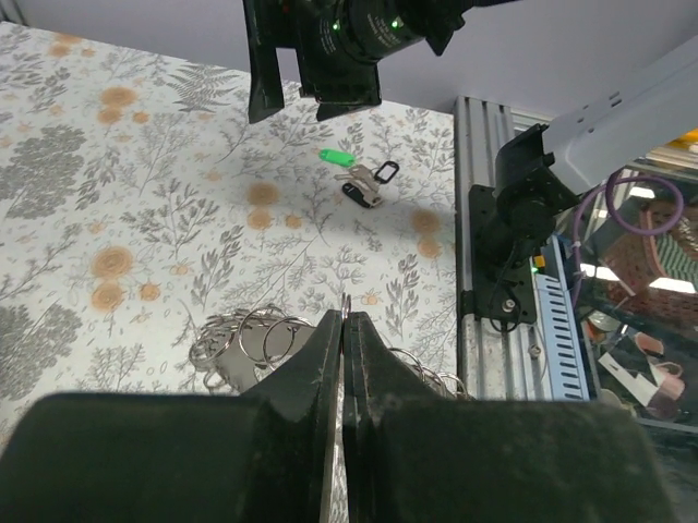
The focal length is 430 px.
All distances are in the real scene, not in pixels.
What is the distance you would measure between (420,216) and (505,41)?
0.325m

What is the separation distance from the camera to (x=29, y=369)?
0.365 m

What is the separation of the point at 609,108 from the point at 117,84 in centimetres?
61.2

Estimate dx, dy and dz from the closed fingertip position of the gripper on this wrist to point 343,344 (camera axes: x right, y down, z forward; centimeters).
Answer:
(0.1, 0.2, -3.6)

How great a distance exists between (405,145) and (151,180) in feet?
1.120

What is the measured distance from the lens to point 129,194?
48.7 centimetres

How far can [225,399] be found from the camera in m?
0.033

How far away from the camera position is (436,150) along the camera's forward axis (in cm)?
61.4

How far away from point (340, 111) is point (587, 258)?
358 mm

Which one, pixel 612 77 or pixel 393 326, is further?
pixel 612 77

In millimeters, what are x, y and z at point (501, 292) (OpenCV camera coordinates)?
(168, 28, 475)

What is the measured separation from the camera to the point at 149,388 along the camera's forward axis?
0.372m

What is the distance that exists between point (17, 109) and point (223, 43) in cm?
29.9

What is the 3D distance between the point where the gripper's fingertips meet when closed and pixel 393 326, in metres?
0.300

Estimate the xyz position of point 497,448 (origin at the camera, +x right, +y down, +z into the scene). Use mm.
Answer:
(11, 13, 31)

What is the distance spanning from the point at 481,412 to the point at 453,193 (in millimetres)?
561

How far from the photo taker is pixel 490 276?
485 mm

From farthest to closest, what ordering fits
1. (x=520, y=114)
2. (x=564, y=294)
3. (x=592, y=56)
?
1. (x=520, y=114)
2. (x=592, y=56)
3. (x=564, y=294)

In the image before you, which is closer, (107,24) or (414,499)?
(414,499)

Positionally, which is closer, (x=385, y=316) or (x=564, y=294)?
(x=385, y=316)

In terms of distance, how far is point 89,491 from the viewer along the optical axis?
29 millimetres

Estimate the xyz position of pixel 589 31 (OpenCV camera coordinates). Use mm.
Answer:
(344, -343, 607)

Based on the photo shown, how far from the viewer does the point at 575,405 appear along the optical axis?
0.108ft

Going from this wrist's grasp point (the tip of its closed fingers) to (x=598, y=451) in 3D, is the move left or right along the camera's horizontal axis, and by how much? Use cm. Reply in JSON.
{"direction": "right", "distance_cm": 2.2}

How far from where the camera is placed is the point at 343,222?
20.10 inches

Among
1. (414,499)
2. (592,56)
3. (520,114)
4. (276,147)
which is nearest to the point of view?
(414,499)

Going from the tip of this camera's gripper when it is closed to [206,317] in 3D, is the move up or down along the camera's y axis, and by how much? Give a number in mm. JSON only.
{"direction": "down", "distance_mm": 31}
